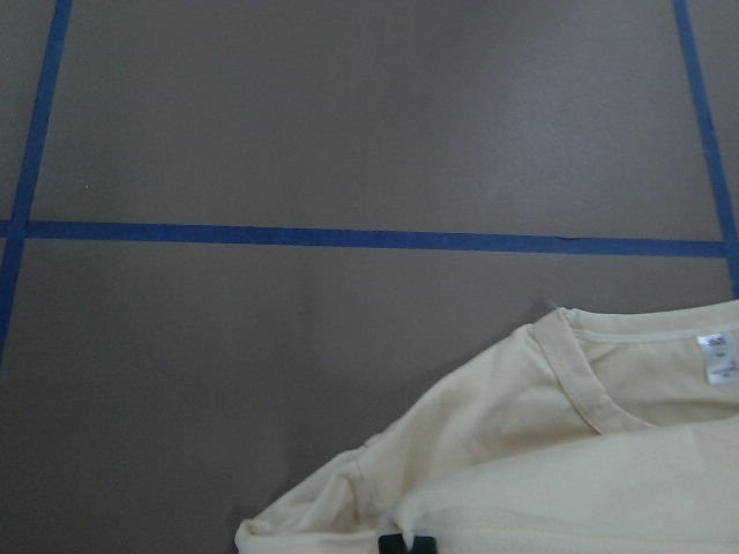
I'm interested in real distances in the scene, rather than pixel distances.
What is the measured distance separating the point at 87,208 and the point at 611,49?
0.33 metres

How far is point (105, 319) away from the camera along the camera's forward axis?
28.1cm

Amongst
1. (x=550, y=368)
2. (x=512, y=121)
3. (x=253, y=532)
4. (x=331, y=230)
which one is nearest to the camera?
(x=253, y=532)

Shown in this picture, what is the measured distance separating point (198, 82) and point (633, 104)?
26.6cm

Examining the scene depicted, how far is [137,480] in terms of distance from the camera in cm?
26.0

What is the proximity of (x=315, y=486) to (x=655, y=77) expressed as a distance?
1.036 feet

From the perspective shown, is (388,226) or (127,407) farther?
(388,226)

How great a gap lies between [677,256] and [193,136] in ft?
0.94

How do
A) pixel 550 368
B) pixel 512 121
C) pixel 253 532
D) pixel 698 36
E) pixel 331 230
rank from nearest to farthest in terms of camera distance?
pixel 253 532
pixel 550 368
pixel 331 230
pixel 512 121
pixel 698 36

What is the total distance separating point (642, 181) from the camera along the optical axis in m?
0.32

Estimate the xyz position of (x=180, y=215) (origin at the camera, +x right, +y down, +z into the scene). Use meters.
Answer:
(-0.105, -0.036, 0.299)

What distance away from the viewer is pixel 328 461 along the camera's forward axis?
26.6cm

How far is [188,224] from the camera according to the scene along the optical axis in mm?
297

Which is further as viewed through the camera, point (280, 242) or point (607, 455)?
point (280, 242)

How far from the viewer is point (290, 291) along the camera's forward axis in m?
0.29

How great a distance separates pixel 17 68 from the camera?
320 millimetres

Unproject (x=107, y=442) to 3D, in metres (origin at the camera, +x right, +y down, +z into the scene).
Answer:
(-0.129, 0.080, 0.264)

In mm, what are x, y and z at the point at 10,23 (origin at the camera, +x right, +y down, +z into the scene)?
(-221, -158, 328)

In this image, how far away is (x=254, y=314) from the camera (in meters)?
0.28

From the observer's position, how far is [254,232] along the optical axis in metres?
0.30

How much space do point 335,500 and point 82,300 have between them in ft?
0.55

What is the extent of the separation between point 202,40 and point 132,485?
0.26 metres

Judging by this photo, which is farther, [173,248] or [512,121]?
[512,121]
